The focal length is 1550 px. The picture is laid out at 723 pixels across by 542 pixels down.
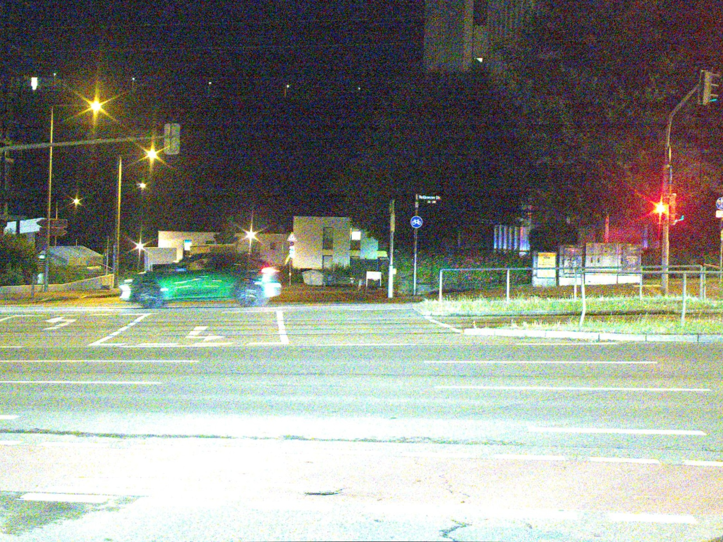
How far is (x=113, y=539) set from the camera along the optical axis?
324 inches

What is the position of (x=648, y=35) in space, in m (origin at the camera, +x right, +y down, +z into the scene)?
(9.78, -7.99, 52.79)

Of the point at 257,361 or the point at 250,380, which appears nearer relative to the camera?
the point at 250,380

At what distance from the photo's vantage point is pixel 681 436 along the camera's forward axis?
13271 mm

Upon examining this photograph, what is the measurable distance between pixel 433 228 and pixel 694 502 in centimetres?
5065

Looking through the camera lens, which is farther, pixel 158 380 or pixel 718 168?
pixel 718 168

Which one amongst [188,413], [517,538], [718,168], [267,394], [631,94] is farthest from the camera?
[718,168]

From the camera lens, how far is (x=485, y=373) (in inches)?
742

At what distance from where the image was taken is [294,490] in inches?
392

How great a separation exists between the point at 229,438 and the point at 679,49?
46.2 meters

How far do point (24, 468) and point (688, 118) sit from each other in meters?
43.8

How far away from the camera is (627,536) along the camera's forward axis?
868 centimetres

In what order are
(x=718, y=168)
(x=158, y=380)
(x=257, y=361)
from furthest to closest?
(x=718, y=168) → (x=257, y=361) → (x=158, y=380)

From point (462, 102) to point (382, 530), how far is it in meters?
50.5

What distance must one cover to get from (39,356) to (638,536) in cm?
1457

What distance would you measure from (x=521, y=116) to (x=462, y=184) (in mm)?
3964

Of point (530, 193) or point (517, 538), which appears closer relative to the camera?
point (517, 538)

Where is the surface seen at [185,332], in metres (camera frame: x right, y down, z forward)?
(-3.17, 1.10, 27.92)

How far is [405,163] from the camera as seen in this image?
59.0m

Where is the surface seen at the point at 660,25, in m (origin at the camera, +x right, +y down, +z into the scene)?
(10.10, -8.27, 52.32)

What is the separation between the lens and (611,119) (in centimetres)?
5209

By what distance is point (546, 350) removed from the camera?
2221 centimetres

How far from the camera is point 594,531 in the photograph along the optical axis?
28.9 ft
